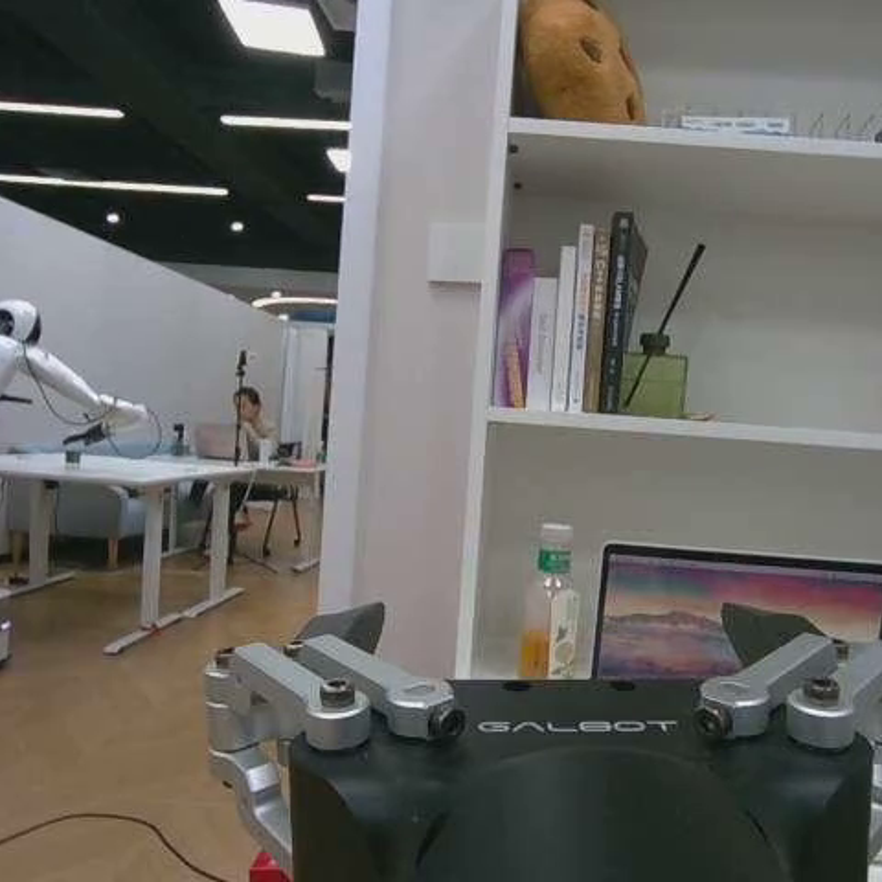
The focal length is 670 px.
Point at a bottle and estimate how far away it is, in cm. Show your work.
Pixel: (554, 601)
Edge pixels: (525, 600), (577, 604)
Size in pixels = √((577 - 525)² + (604 - 600)²) = 52 px
True size ≈ 6.0 cm
Distance = focal length × true size / size in pixels = 670 × 6.0 / 52 = 77.3 cm
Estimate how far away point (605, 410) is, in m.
0.804
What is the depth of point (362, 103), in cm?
97.1
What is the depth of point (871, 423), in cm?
95.0
